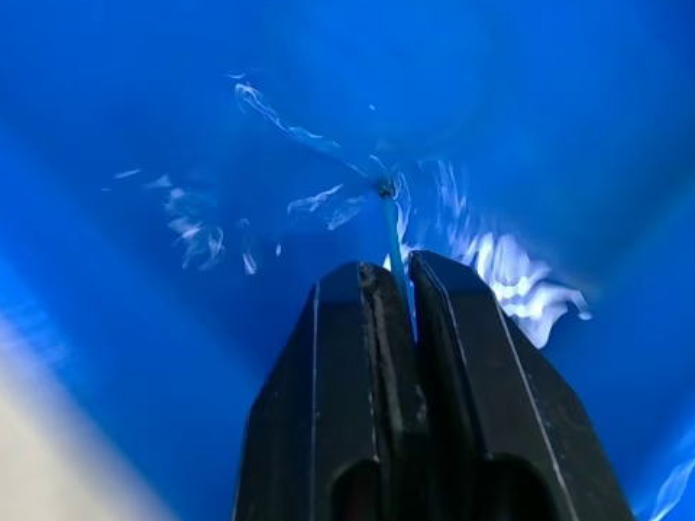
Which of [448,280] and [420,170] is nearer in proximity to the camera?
[448,280]

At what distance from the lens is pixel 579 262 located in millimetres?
131

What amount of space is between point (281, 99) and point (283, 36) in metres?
0.017

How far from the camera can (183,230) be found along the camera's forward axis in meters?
0.116

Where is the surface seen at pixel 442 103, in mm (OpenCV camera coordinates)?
(23, -39, 138)

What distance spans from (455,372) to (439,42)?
0.337 ft

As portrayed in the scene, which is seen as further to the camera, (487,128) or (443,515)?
(487,128)

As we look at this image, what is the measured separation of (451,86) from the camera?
0.138 metres

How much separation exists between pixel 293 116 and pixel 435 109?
0.115ft

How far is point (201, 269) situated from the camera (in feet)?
0.373

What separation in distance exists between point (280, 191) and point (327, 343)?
0.063m

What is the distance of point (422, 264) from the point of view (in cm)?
8.1

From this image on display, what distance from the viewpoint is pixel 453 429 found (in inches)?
2.45

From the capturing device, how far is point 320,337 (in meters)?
0.068

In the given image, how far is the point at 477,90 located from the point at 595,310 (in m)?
0.060

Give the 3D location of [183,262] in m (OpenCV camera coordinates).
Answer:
(-0.032, 0.000, 0.113)

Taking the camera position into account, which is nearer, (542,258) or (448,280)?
(448,280)

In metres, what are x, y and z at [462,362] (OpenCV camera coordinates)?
(0.013, 0.011, 0.064)

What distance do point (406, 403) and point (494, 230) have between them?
0.075m

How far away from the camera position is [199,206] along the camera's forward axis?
0.388 ft

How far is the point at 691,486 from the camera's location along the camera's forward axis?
0.078 m
